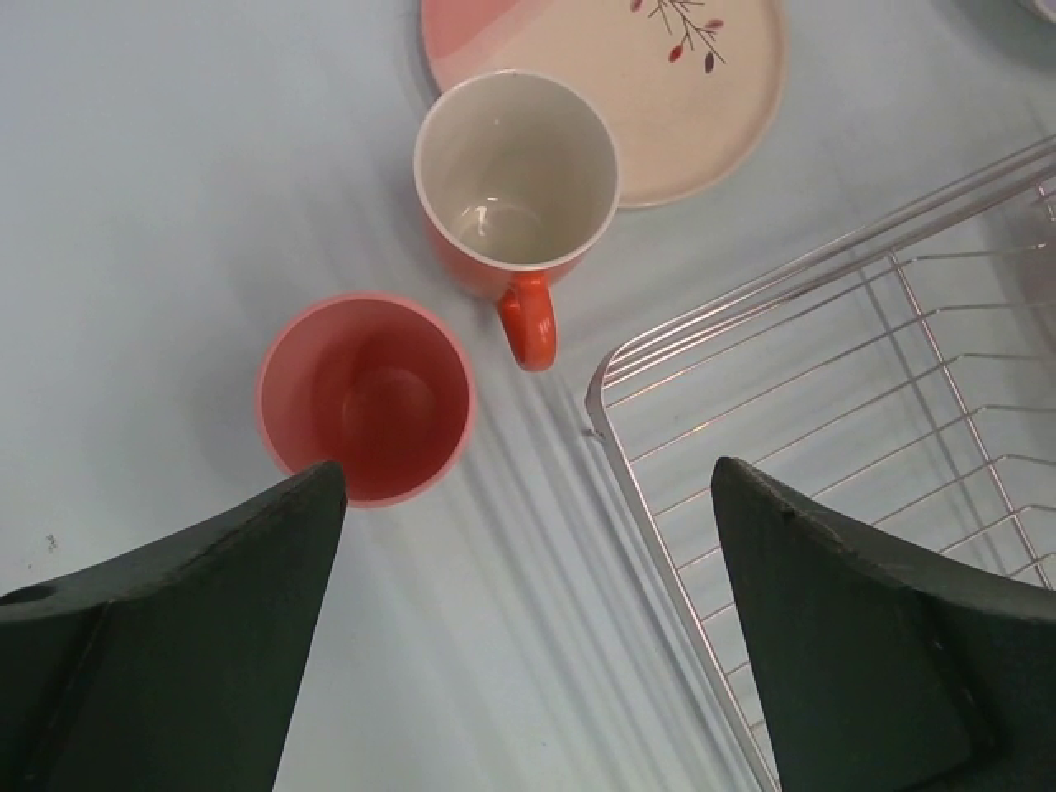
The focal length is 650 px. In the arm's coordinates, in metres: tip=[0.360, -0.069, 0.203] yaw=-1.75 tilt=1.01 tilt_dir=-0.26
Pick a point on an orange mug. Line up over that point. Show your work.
Orange mug: at (515, 152)
Going straight down, the gripper lands at: (484, 478)
Error right in the picture ≈ 0.012 m
Error up in the picture ≈ 0.153 m
Picture right, in the arm's axes = (cos(yaw), sin(yaw)) = (cos(-1.75), sin(-1.75)) = (-0.178, -0.984)
Picture up, in the arm's axes = (-sin(yaw), cos(yaw)) = (0.984, -0.178)
Move = error right × picture right + error up × picture up = 0.012 × (-0.178, -0.984) + 0.153 × (0.984, -0.178) = (0.148, -0.039) m
Target = tip + move = (0.360, -0.069) + (0.148, -0.039) = (0.508, -0.108) m
Distance to move = √(0.148² + (-0.039)²) = 0.153 m
Already lined up (within 0.02 m)? 0.153 ≥ 0.02, so no
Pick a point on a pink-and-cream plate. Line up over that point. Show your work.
Pink-and-cream plate: at (683, 75)
Going straight down, the gripper lands at: (484, 478)
Error right in the picture ≈ 0.114 m
Error up in the picture ≈ 0.230 m
Picture right, in the arm's axes = (cos(yaw), sin(yaw)) = (cos(-1.75), sin(-1.75)) = (-0.178, -0.984)
Picture up, in the arm's axes = (-sin(yaw), cos(yaw)) = (0.984, -0.178)
Move = error right × picture right + error up × picture up = 0.114 × (-0.178, -0.984) + 0.230 × (0.984, -0.178) = (0.206, -0.153) m
Target = tip + move = (0.360, -0.069) + (0.206, -0.153) = (0.566, -0.222) m
Distance to move = √(0.206² + (-0.153)²) = 0.257 m
Already lined up (within 0.02 m)? 0.257 ≥ 0.02, so no
